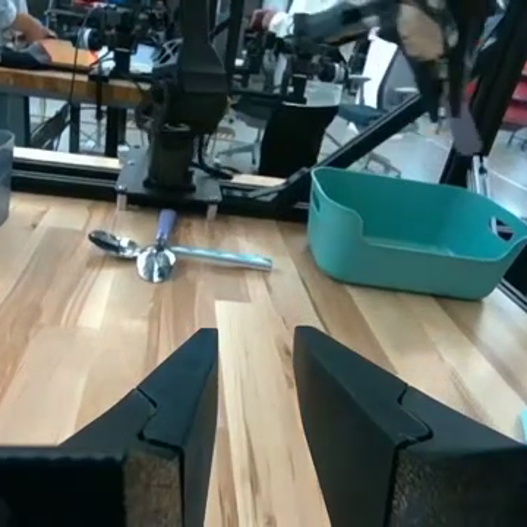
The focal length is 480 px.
Input: If the image is rotated 180 degrees, which side of the light-blue handle at <242, 261> does the purple-handled spoon at <154, 256> end up on: left or right?
Output: right
Input: If the camera were pointing due north, would the purple-handled spoon at <154, 256> be west or east of the light-blue handle at <242, 261>?
Output: west
Input: Would a rightward sideways sweep of the gripper, in the camera's view, be the direction that could clip the purple handle at <167, 214>?
Output: no
Input: Hit the purple handle at <167, 214> from its right side, as seen in the image: would it move toward the picture's middle?
Output: no
